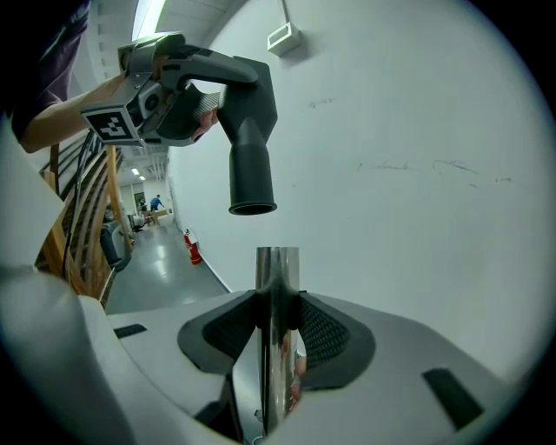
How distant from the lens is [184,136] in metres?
0.12

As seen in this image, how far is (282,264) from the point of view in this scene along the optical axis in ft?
0.31

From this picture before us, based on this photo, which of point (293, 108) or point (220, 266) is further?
point (220, 266)

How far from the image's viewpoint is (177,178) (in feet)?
5.65

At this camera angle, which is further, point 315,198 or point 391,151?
point 315,198

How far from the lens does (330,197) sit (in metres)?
0.28

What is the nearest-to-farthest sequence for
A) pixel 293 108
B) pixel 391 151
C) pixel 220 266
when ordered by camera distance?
pixel 391 151 → pixel 293 108 → pixel 220 266

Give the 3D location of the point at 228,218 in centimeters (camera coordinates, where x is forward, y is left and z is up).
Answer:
(63.6, 25.2, 2.2)

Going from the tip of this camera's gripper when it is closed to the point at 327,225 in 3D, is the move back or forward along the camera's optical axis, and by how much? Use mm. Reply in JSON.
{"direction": "forward", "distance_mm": 189}

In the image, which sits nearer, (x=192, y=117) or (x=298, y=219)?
(x=192, y=117)

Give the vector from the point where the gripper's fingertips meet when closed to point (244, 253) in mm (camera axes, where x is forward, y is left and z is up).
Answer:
(481, 148, -88)

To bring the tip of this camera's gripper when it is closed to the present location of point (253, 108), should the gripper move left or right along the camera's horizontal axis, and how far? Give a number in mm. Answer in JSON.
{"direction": "left", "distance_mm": 19}

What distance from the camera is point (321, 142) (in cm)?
25.4

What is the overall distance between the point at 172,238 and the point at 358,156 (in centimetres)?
269.6

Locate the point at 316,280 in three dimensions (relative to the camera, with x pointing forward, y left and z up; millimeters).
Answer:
(345, -109, -162)

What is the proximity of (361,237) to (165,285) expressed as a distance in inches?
68.71

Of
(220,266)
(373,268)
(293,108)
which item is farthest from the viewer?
(220,266)

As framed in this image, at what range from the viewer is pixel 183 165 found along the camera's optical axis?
4.156ft

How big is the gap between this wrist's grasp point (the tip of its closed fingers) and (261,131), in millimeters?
146

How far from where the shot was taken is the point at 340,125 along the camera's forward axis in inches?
8.52

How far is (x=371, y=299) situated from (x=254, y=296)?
305mm

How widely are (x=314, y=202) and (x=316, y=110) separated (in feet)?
0.71

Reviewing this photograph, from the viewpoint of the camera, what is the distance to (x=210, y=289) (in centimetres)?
101.6

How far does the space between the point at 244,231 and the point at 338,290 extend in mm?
414

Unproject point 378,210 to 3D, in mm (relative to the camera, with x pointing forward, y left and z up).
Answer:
(212, -189, 23)

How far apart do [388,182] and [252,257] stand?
522mm

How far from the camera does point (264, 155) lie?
11.1 centimetres
